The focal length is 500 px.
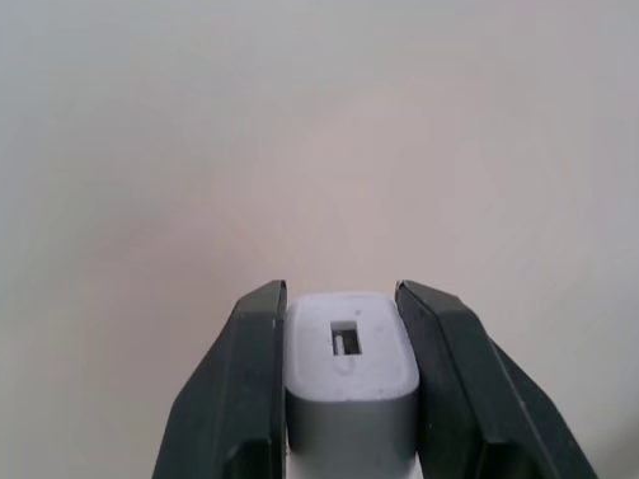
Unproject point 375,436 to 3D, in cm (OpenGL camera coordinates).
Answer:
(0.8, -2.9, -7.4)

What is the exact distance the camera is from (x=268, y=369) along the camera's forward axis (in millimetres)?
68

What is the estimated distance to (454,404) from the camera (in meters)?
0.065

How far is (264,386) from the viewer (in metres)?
0.065

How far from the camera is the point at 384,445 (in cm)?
7.5

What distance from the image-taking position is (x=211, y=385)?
6.6 cm

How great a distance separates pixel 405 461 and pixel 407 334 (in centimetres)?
2.0

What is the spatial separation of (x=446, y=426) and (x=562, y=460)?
0.014 m

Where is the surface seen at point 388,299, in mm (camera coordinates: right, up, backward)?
(12, -11, -92)

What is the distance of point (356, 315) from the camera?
3.44 inches

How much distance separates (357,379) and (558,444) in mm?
27

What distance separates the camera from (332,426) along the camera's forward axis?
73mm

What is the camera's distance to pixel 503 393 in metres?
0.064

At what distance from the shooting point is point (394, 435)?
0.245 ft

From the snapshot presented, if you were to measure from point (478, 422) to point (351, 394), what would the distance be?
1.8 cm

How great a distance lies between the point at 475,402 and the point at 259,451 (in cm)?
2.7

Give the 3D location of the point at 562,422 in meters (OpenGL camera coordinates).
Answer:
(0.030, -0.023, -0.063)

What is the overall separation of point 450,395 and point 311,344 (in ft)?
0.078
